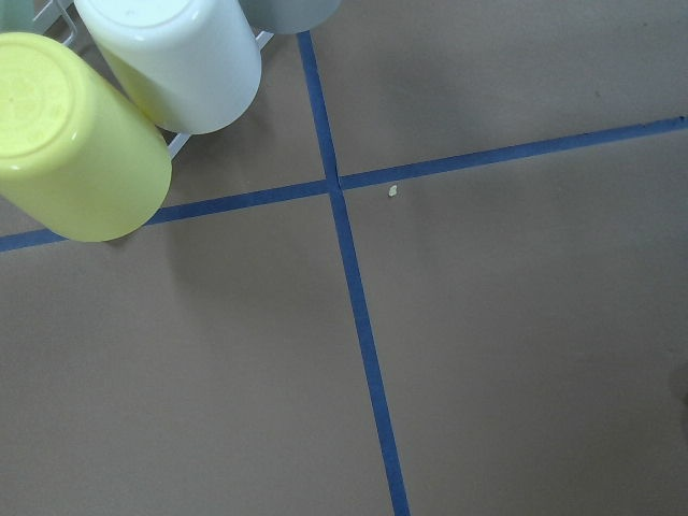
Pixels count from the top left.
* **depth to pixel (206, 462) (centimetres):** 31.6
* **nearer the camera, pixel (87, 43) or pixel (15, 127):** pixel (15, 127)
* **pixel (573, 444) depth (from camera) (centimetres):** 33.2
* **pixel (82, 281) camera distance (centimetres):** 32.6
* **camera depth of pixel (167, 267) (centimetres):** 33.1
